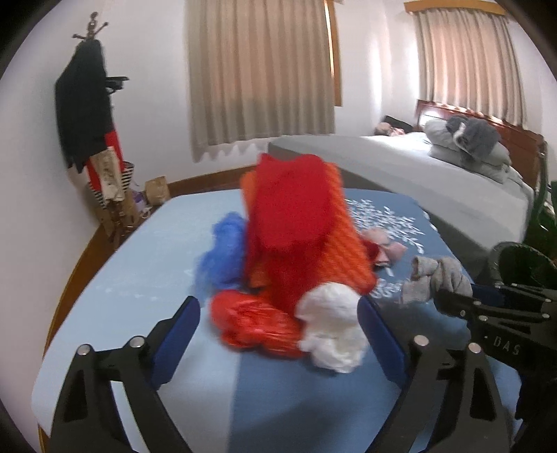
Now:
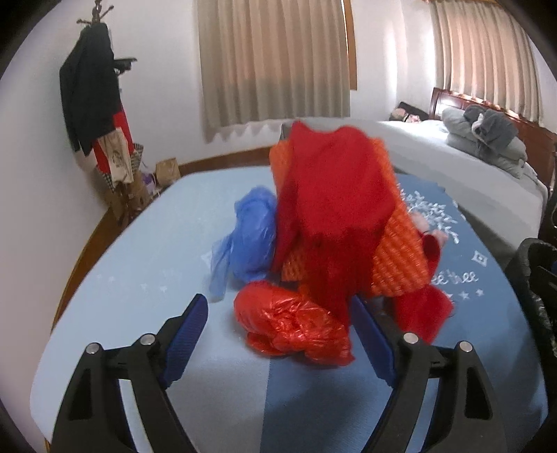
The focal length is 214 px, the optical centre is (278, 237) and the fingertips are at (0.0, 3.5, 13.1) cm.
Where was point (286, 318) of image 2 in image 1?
[247, 316]
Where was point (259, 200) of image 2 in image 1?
[230, 223]
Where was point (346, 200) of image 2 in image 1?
[296, 219]
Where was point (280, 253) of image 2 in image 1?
[248, 265]
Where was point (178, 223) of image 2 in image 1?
[165, 240]
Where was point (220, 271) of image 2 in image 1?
[202, 282]
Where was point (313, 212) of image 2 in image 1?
[270, 230]
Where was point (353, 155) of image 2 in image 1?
[306, 180]
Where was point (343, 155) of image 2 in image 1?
[298, 181]
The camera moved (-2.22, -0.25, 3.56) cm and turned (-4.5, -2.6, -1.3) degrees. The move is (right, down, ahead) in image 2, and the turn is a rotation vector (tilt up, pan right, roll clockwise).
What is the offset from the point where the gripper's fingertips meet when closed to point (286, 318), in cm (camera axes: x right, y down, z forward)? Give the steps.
Match in image 1: (247, 316)
Lens distortion: too large to triangulate
Depth by eye ≈ 12.1 cm
Right of the camera ≈ 0.5 cm
Down from the camera ≈ 4.8 cm
From the fingertips = (right, down, depth) - fingertips = (0.5, 4.8, 12.1) - (0.0, 3.5, 13.1) = (0.5, 1.3, -1.0) cm
Would closing now pinch that exact spot? maybe
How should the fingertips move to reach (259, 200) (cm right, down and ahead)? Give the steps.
Match in image 1: (230, 223)
Lens distortion: small
With the camera's turn undone = (230, 223) rotated by (4.5, 2.6, 1.3) degrees = (240, 205)
Disparity in x = 240 - 259 = -19 px
Pixels from centre = 240 - 278 = -38 px
Depth = (focal length * move right - pixels from centre * move ahead) / disparity = (214 * (-2.22) - (-38) * 3.56) / (-19) = (-475.08 - (-135.28)) / (-19) = -339.8 / (-19) = 17.9 cm
Right of the camera = (x - centre x) * depth / focal length = (259 - 278) * 17.9 / 214 = -1.6 cm
Down from the camera = (y - centre y) * depth / focal length = (200 - 237) * 17.9 / 214 = -3.1 cm
From the fingertips = (right, down, depth) - fingertips = (-1.6, -3.1, 17.9) - (0.0, 3.5, 13.1) = (-1.6, -6.6, 4.8) cm
Would closing now pinch that exact spot? no
